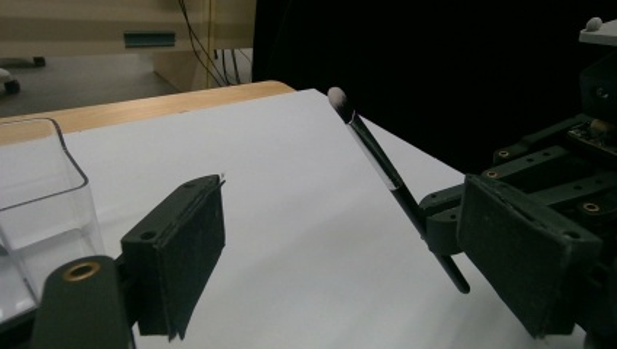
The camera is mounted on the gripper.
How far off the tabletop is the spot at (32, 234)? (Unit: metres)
0.065 meters
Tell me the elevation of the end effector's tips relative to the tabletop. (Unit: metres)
0.155 meters
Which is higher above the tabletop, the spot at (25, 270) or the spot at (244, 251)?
the spot at (25, 270)
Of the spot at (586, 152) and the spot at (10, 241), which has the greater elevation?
the spot at (586, 152)
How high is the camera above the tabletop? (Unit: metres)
0.224 meters
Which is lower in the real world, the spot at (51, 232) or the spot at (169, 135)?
the spot at (169, 135)
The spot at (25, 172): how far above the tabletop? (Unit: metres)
0.069 meters
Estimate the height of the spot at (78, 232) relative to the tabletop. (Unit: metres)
0.054 meters
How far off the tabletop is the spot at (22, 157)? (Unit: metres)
0.079 meters
